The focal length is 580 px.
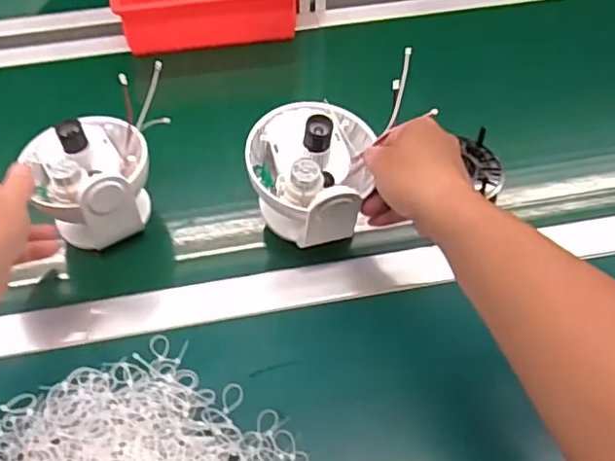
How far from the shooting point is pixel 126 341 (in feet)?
1.609

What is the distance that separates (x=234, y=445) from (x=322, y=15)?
2.002 ft

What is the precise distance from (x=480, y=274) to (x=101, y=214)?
1.048 ft

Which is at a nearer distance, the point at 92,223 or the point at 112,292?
the point at 92,223

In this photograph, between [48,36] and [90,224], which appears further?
[48,36]

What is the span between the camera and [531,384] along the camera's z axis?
0.347 meters

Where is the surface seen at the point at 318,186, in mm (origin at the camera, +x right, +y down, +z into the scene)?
(9, -36, 467)

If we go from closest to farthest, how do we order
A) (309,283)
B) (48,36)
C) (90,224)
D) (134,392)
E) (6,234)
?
(6,234), (134,392), (90,224), (309,283), (48,36)

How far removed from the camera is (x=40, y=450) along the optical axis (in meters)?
0.412

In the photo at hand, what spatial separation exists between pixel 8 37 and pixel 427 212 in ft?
2.364

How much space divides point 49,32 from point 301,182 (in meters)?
0.572

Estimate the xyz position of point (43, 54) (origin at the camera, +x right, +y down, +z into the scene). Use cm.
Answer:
(-37.1, -24.7, 80.2)

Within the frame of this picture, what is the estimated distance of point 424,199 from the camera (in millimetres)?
396

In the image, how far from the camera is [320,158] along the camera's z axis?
0.492 metres

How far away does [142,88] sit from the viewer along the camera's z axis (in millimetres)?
779

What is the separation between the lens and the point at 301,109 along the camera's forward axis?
524mm

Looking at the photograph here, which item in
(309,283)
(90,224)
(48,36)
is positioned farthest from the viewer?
(48,36)

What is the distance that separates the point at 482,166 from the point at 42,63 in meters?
0.600

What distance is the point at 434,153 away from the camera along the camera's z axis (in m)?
0.420

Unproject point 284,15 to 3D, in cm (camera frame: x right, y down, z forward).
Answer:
(-2.9, -27.3, 73.4)

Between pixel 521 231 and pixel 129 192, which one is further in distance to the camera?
pixel 129 192

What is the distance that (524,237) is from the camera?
358 mm

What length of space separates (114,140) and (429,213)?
1.059 ft
